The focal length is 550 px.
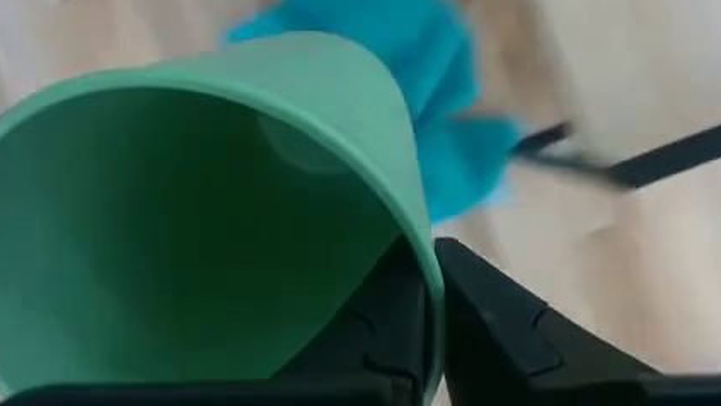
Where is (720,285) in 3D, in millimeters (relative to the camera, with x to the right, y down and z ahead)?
(249, 57, 374)

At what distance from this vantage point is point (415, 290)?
81 mm

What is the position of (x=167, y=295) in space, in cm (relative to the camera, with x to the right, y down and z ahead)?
(-4.7, 2.2, 13.9)

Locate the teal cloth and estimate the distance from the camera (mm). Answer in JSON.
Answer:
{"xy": [408, 16], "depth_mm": 318}

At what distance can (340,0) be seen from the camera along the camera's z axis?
0.31m

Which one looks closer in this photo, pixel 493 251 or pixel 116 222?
pixel 116 222

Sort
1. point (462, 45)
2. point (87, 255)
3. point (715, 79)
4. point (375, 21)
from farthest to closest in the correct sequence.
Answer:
point (462, 45), point (375, 21), point (715, 79), point (87, 255)

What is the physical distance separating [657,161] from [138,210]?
16.7cm

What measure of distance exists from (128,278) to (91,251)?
0.037ft

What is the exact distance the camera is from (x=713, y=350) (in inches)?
15.02

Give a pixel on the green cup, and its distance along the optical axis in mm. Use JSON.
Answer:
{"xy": [188, 203], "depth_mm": 154}

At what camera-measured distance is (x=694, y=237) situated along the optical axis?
370mm

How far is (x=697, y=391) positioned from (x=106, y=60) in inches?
15.59

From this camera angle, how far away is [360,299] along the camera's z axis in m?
0.08

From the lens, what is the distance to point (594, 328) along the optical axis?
0.38 meters

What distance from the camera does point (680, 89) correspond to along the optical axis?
0.701ft

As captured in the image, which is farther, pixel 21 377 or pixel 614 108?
pixel 614 108

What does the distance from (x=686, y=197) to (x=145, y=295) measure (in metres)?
0.36

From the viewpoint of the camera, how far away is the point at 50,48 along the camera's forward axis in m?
0.37
